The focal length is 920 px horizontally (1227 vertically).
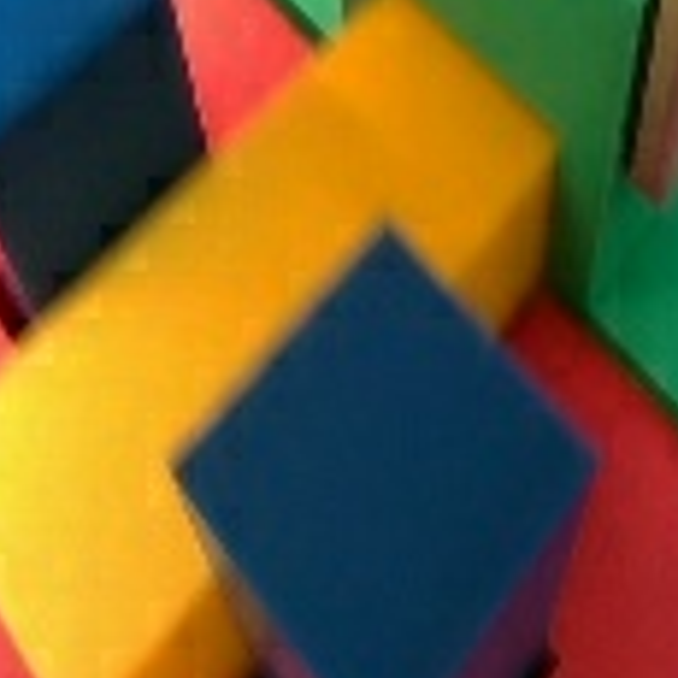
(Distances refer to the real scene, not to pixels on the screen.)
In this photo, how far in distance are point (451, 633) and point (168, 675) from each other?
0.049m

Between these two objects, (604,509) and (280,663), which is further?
(604,509)

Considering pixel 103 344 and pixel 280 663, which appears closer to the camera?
pixel 280 663

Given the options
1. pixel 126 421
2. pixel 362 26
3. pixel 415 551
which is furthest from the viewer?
pixel 362 26

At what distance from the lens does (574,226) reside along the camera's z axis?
0.141 meters

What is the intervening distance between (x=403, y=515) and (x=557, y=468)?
1.5 centimetres

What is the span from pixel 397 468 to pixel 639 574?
6.6cm

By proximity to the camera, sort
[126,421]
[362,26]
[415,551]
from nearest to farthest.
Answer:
[415,551]
[126,421]
[362,26]

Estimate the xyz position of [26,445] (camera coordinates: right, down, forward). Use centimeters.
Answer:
(-3.9, 1.0, 12.5)

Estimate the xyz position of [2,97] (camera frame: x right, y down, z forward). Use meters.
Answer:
(-0.039, -0.022, 0.112)

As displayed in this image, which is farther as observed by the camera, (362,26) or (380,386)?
(362,26)

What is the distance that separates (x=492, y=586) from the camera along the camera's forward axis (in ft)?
0.282

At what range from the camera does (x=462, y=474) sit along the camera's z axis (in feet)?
0.295

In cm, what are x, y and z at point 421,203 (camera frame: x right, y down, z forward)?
(1.2, -1.5, 13.3)

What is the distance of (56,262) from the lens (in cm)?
13.3

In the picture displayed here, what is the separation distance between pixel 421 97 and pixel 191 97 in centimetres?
3.4

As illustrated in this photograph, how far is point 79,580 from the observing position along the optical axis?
0.389 feet

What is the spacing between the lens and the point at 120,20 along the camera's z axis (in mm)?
116

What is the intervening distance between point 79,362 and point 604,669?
0.081 meters

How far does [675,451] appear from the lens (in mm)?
146

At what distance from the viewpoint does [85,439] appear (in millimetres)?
125

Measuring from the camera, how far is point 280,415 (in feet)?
0.306
